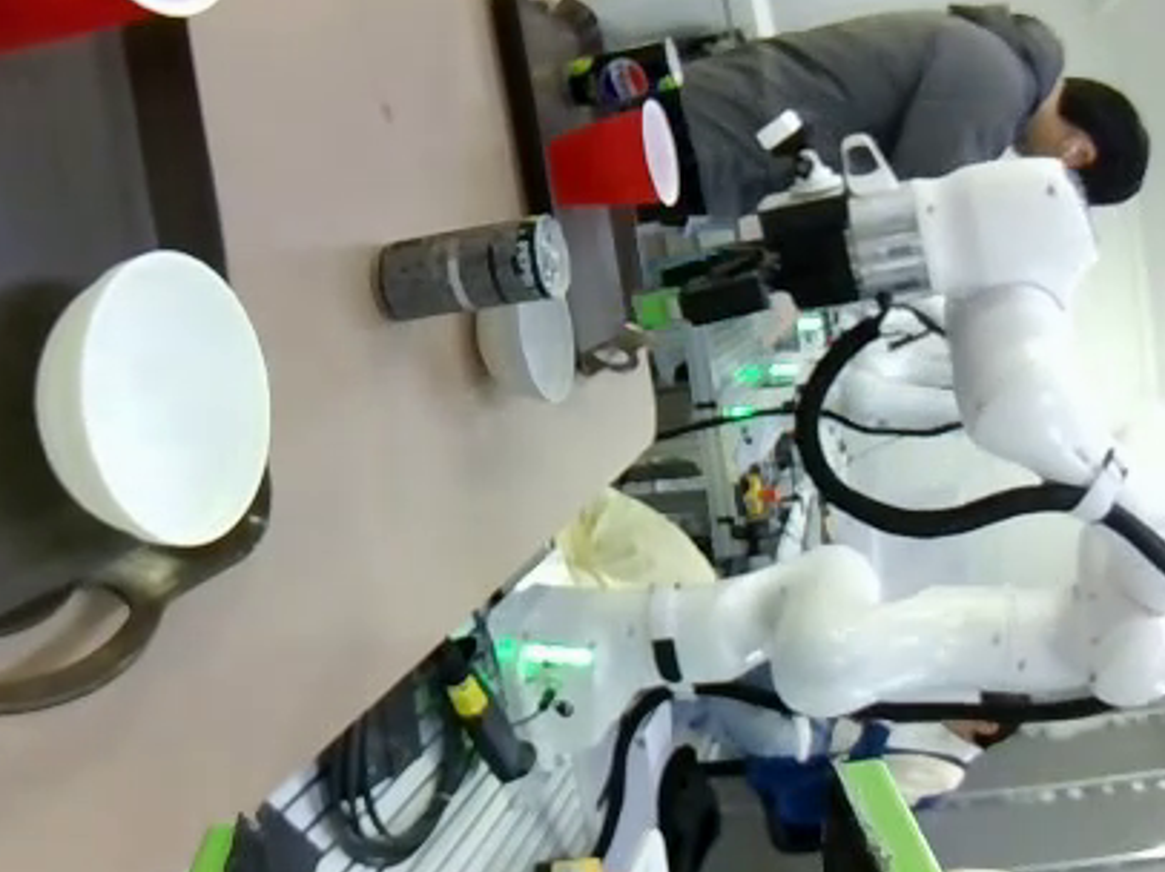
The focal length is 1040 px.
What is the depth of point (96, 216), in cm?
42.4
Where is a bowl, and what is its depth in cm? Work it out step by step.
Location: (150, 391)
Edge pixels: (152, 253), (152, 540)
Apparent size = 540 - 253 = 287 px
Physical size ≈ 10.7 cm
Distance from the camera = focal length × physical size / apparent size = 1040 × 10.7 / 287 = 38.8 cm
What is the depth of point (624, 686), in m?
1.12
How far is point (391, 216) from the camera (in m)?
0.68
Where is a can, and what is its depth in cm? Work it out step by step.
Location: (500, 262)
Edge pixels: (375, 285), (565, 254)
Apparent size = √((565 - 375)² + (285 - 254)²) = 193 px
Physical size ≈ 11.9 cm
Distance from the camera = focal length × physical size / apparent size = 1040 × 11.9 / 193 = 64.1 cm
